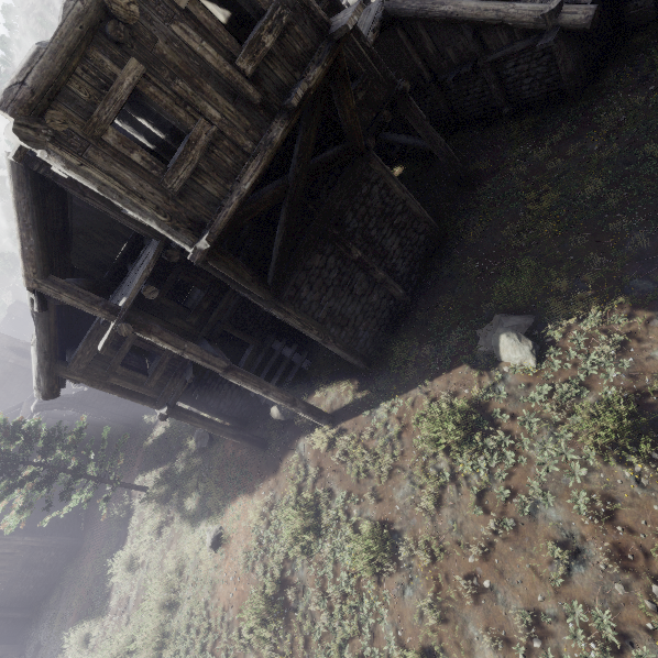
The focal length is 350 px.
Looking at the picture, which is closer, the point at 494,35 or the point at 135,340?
the point at 135,340

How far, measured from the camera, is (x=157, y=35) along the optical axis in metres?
5.24

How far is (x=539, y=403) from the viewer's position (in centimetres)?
753

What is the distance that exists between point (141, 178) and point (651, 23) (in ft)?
49.9

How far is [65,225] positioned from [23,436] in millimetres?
10722

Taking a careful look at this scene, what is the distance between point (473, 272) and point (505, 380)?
367 centimetres

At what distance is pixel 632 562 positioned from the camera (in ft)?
18.0

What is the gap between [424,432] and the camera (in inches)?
344

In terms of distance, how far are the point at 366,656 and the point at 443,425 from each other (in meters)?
5.25

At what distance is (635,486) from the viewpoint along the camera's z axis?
5.84 meters

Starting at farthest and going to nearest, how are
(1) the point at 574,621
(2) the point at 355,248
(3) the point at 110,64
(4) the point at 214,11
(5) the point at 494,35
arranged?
1. (5) the point at 494,35
2. (2) the point at 355,248
3. (4) the point at 214,11
4. (1) the point at 574,621
5. (3) the point at 110,64

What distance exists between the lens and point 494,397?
827 cm

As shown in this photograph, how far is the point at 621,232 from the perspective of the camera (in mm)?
8069

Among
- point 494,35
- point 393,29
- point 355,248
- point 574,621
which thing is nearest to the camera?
point 574,621

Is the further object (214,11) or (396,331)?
(396,331)

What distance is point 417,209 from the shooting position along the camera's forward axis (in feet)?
36.7

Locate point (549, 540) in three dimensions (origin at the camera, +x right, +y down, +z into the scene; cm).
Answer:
(395, 379, 632)

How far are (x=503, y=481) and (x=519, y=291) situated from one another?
455 centimetres

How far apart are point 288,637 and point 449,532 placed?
545cm

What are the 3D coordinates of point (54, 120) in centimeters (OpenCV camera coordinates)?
(-382, -291, 490)

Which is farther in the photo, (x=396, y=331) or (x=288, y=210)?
(x=396, y=331)

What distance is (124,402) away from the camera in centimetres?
2520

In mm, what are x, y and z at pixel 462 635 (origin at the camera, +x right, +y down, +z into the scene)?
(2534, 5793, 6700)
